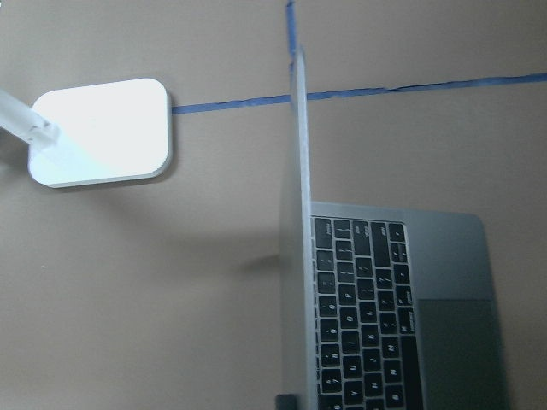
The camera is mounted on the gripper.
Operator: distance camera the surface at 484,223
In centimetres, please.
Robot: 40.4 centimetres
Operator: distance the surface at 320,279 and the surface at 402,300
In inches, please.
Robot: 3.2 inches
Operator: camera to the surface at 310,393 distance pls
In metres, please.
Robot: 0.152 metres
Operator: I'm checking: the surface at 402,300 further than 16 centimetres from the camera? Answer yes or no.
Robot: Yes
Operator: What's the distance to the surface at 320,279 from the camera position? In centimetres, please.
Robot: 40.1 centimetres
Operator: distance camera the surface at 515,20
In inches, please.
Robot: 17.5 inches
